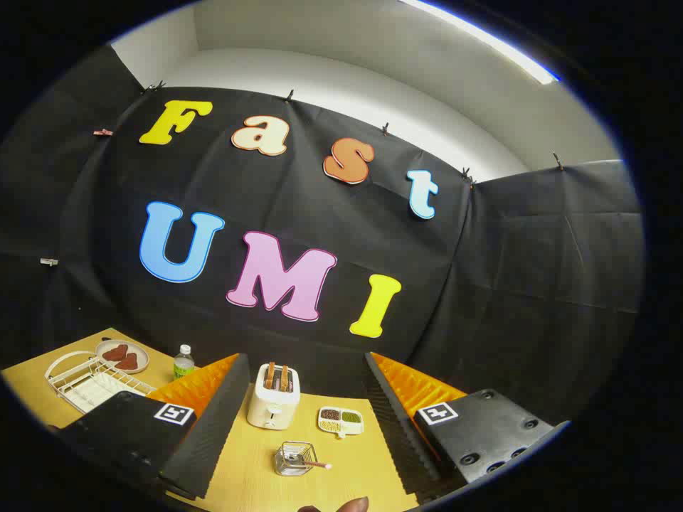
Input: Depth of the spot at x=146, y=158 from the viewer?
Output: Estimated at 0.655 m.
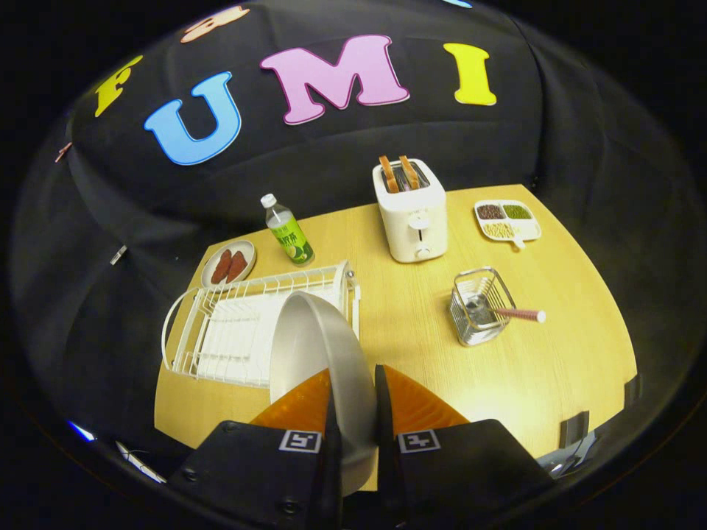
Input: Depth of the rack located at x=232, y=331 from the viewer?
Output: Estimated at 0.464 m.
